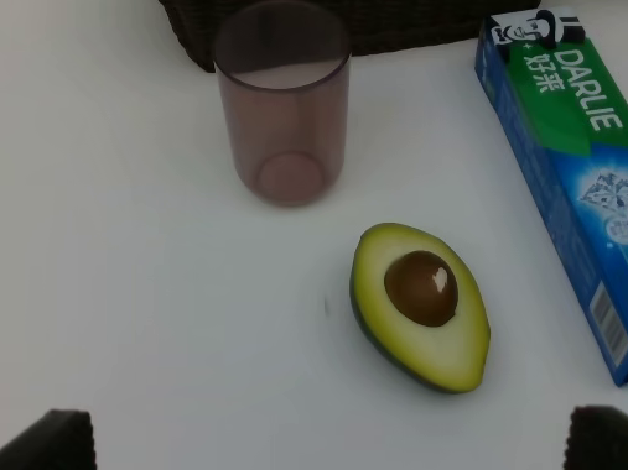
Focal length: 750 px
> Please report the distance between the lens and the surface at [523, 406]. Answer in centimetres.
about 36.4 centimetres
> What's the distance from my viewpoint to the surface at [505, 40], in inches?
about 17.7 inches
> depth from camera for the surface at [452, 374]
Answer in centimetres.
about 34.6 centimetres
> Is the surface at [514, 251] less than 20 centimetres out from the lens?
no
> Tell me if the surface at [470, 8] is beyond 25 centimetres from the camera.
yes
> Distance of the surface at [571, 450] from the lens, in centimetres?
about 12.0 centimetres
